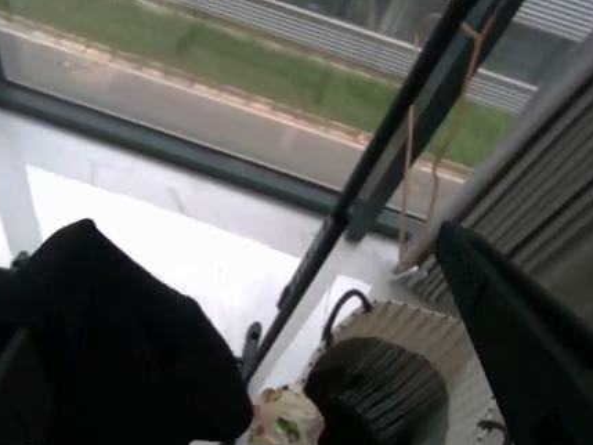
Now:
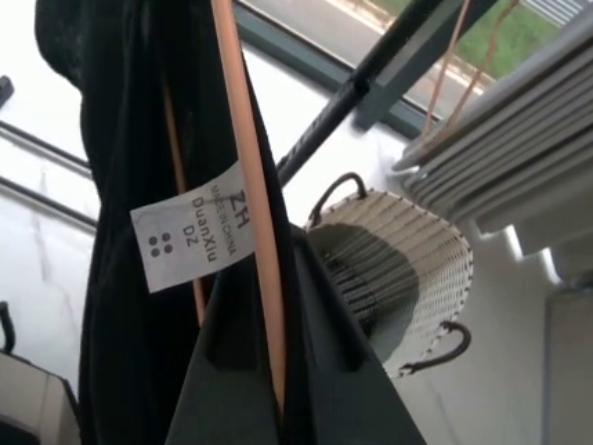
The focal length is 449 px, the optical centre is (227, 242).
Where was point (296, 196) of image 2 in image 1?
[306, 317]
